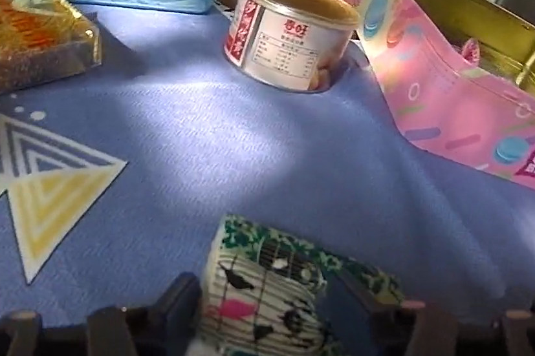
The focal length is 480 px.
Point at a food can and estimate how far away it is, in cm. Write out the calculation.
Location: (290, 32)
Opposite edges: (233, 15), (344, 52)
Size in the image = sqrt((344 - 233)**2 + (52 - 15)**2) = 117 px
True size ~ 7.8 cm
Depth = focal length * true size / size in the image = 480 * 7.8 / 117 = 32.0 cm
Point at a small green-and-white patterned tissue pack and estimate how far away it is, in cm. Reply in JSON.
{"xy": [270, 303], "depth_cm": 14.9}
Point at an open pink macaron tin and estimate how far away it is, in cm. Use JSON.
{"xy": [506, 97], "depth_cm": 29.3}
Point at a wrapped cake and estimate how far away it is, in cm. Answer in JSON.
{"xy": [15, 39], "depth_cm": 20.7}
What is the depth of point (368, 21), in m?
0.433
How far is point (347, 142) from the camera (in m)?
0.291
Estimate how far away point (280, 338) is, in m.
0.143
